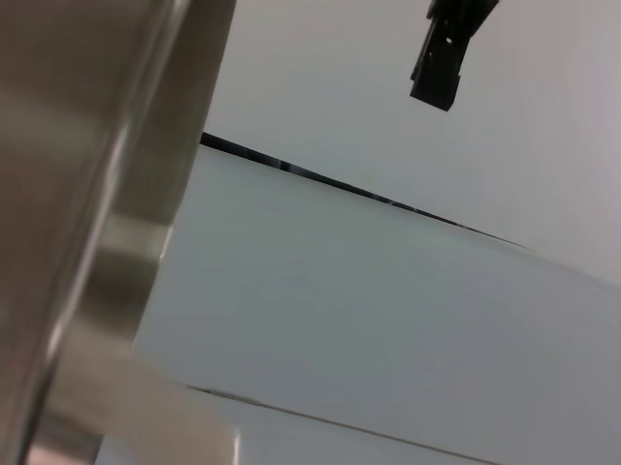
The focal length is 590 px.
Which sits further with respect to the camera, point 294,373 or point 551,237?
point 551,237

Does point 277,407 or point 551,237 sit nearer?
point 277,407

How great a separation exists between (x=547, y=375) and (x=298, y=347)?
1.025ft

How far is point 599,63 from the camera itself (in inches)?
28.68

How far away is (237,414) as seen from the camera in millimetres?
529

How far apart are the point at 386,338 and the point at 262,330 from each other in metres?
0.14

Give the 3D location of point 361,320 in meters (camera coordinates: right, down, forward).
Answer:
(0.051, 0.099, 0.671)

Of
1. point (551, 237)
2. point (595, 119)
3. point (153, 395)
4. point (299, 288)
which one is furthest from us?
point (551, 237)

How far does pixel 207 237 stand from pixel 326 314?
16.8cm

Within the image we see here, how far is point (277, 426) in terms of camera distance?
1.747 feet

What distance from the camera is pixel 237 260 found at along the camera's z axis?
68.1 centimetres

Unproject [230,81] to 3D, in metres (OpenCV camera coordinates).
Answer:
(-0.115, -0.203, 0.785)

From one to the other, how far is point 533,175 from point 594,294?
0.21 meters

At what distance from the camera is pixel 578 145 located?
2.620 ft

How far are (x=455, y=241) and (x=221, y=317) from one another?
1.315ft

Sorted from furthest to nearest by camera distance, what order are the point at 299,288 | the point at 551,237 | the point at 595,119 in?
the point at 551,237 → the point at 595,119 → the point at 299,288

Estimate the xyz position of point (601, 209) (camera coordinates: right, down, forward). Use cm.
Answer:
(41.2, -3.5, 86.0)

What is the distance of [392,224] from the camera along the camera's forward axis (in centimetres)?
84.3

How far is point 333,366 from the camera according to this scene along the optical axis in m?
0.61

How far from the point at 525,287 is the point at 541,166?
17.1cm

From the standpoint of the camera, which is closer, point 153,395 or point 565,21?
point 153,395

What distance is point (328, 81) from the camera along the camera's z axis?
77.1 cm

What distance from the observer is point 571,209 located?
33.93 inches
